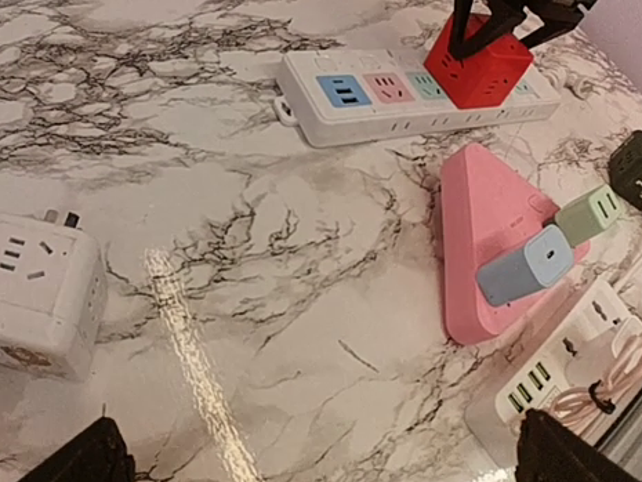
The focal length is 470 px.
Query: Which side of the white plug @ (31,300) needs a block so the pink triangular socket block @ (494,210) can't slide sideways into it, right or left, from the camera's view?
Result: right
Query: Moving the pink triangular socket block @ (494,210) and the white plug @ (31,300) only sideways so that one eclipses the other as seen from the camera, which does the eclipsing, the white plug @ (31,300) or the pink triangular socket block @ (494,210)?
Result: the white plug
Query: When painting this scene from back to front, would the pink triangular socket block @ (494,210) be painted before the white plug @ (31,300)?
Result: yes
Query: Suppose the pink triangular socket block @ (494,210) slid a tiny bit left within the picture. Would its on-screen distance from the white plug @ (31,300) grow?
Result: no
